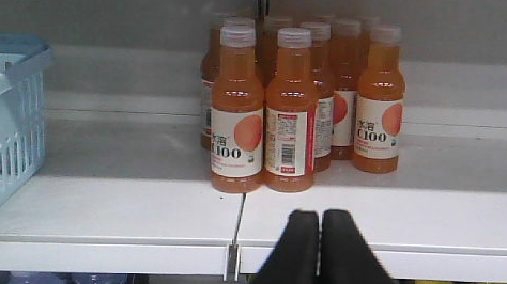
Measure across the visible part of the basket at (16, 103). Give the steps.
Real span ≈ 18.8 cm
Edges: (16, 35), (16, 189)
Apparent span = 189 − 35 = 154 px
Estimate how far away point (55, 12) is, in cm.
80.2
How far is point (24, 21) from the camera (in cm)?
80.4
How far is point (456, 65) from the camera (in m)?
0.857
